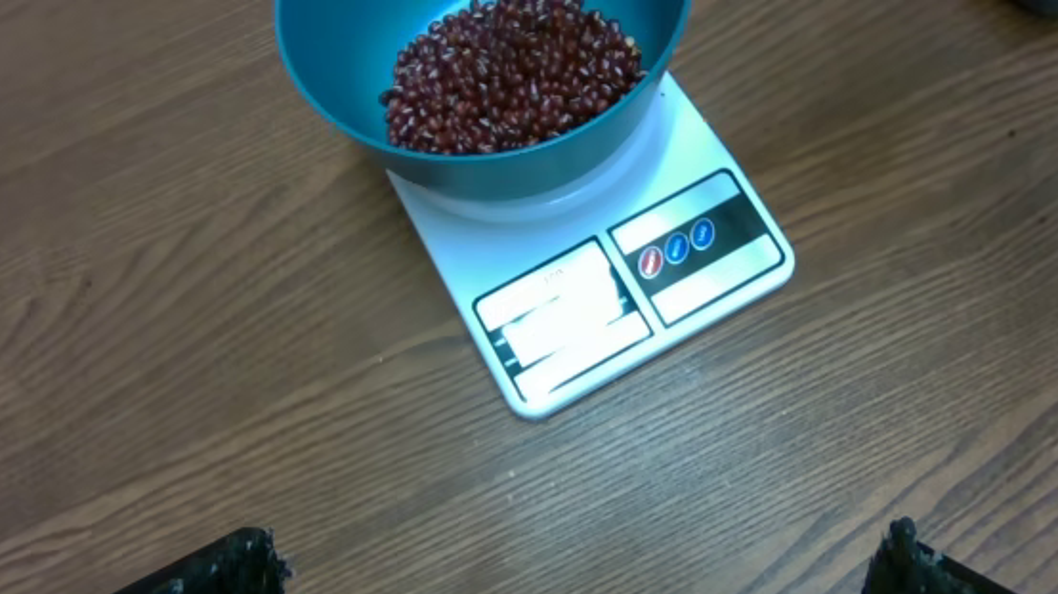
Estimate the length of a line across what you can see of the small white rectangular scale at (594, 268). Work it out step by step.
Physical size: about 15.1 cm
Edges: (455, 302), (729, 155)
Size in pixels = sqrt((729 - 455)^2 + (302 - 155)^2) = 311 px
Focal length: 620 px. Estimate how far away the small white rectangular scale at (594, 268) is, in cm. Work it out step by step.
Depth = focal length * physical size / size in pixels = 620 * 15.1 / 311 = 30.1 cm
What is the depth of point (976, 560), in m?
0.262
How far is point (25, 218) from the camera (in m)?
0.349
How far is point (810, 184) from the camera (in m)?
0.321
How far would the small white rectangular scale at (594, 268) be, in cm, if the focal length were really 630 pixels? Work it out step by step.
Depth = focal length * physical size / size in pixels = 630 * 15.1 / 311 = 30.6 cm
